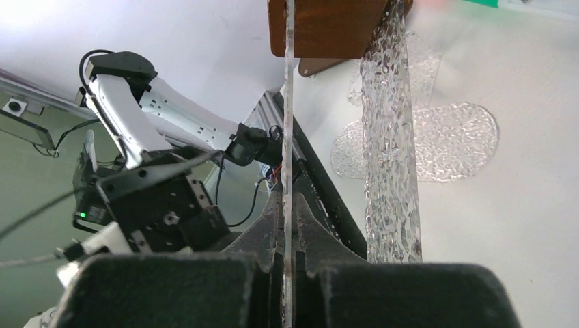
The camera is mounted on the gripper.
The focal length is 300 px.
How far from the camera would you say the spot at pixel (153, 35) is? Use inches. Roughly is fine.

30 in

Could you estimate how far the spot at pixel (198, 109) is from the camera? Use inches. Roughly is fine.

24 in

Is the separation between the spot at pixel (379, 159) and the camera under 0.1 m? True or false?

false

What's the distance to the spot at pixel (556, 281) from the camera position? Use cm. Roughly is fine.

28 cm

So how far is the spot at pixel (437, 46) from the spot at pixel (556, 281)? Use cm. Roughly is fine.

36 cm

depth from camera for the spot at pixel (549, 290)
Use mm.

280 mm

